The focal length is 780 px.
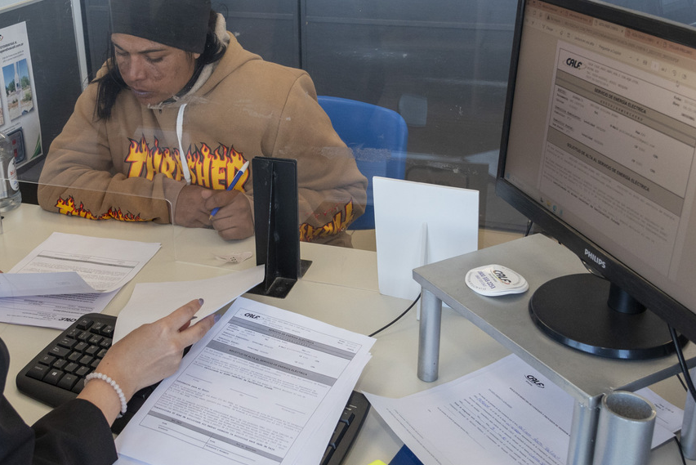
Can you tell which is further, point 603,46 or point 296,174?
point 296,174

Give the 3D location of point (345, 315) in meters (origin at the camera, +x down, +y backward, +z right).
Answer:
(0.13, -1.24, -0.01)

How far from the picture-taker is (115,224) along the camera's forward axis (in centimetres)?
153

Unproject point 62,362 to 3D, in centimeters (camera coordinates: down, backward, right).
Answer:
(18, -108, -40)

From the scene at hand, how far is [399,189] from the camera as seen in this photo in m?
1.20

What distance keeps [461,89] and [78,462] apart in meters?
1.45

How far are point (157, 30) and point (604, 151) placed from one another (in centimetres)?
91

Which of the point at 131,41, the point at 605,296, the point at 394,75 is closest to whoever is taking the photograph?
the point at 605,296

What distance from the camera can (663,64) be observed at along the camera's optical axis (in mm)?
819

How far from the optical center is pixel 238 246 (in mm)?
1457

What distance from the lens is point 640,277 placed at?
0.91 meters

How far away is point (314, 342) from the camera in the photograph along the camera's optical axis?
113 cm

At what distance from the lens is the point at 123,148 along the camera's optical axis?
1.56 m

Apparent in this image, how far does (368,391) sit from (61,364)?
0.43 meters

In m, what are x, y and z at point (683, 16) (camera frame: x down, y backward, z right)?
(-0.53, -1.96, 0.81)

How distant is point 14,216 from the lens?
61.3 inches

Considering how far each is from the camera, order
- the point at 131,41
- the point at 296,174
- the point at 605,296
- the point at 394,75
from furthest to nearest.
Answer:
the point at 394,75 > the point at 131,41 > the point at 296,174 > the point at 605,296

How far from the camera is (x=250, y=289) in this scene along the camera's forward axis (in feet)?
4.17

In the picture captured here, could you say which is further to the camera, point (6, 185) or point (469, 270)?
point (6, 185)

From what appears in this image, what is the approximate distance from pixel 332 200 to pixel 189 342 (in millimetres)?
595

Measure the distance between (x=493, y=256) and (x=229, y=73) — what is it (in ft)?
2.23

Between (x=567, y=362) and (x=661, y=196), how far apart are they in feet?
0.68

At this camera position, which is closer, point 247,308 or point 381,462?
point 381,462
